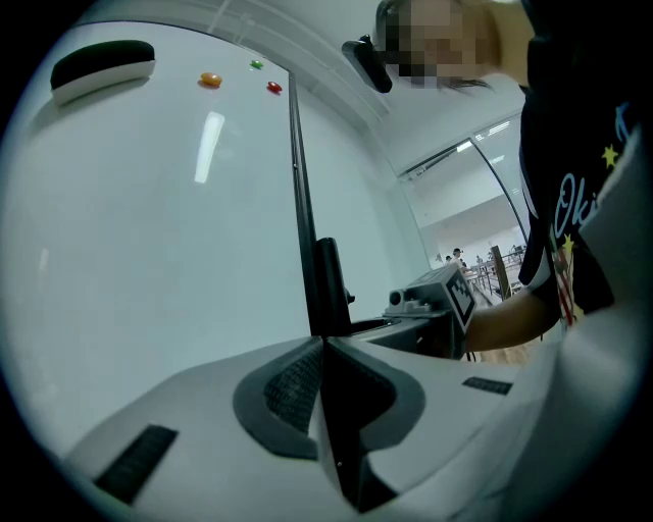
<question>What depth does the camera see point [210, 201] at? Answer in cm. Leave out the unit.</question>
<answer>37.9</answer>
<question>how far away is point [204, 212] from the camera in this shot
Answer in cm. Leave out the unit.</question>
<answer>36.0</answer>
<question>What depth would a depth sensor at the camera report for point [414, 143]? Answer in cm. Leave out the unit.</question>
<answer>149.5</answer>
<question>What is the range offset of point [386, 258] behind point [197, 268]? Answer in cm. Leave out the unit.</question>
<answer>79.5</answer>
<question>I need the actual distance from point [243, 187] to point [386, 258], not the on-screen one. Answer in cm. Leave out the unit.</question>
<answer>101.5</answer>
